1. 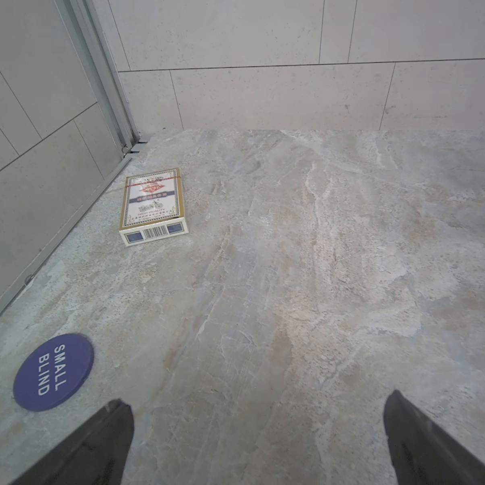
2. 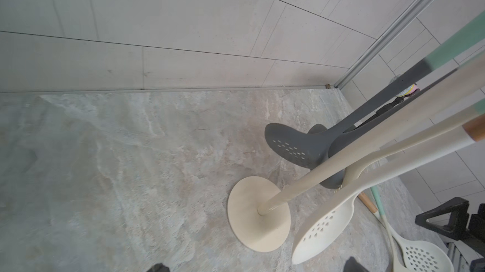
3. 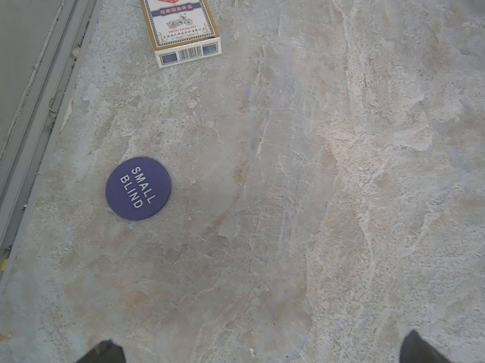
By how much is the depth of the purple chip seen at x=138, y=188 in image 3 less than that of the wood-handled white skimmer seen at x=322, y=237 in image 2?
1.6 inches

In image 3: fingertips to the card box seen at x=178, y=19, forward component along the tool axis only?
9.4 inches

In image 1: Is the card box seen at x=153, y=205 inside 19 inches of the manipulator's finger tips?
Yep

